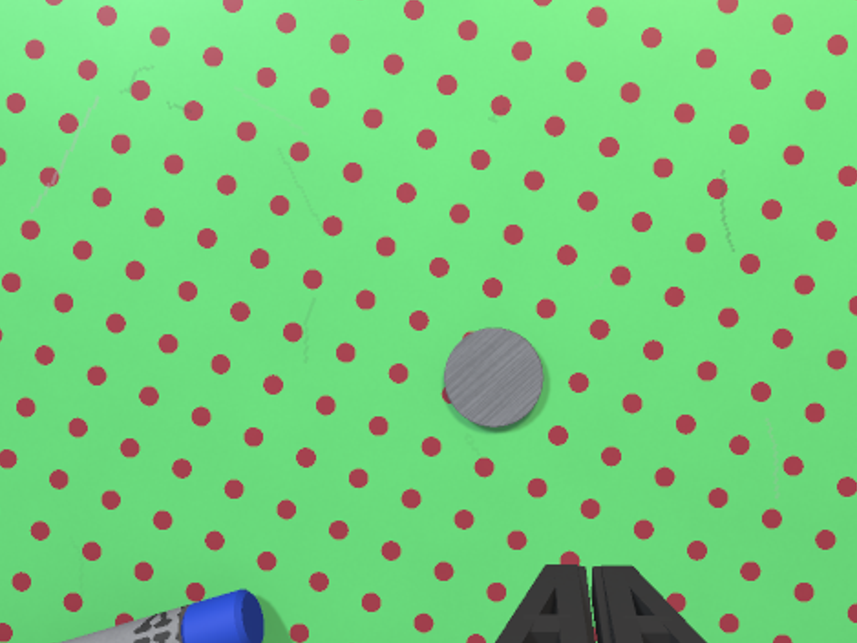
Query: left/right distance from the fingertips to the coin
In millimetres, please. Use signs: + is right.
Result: -13
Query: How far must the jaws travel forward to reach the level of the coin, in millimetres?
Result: 62
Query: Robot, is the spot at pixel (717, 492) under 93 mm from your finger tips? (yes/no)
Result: yes
